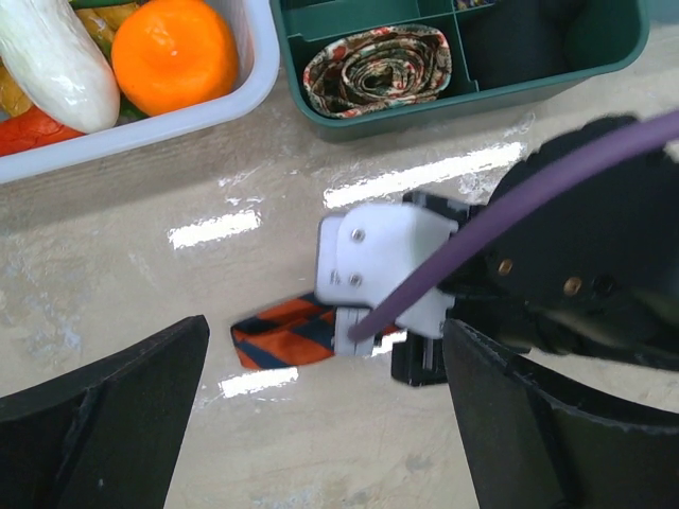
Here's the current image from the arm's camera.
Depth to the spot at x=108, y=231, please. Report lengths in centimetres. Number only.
33

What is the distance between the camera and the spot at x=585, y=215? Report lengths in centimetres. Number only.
12

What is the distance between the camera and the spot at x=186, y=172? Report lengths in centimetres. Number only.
33

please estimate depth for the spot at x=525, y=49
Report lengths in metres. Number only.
0.28

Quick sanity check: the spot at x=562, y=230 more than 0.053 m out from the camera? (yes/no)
Yes

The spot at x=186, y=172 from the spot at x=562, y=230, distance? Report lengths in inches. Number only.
12

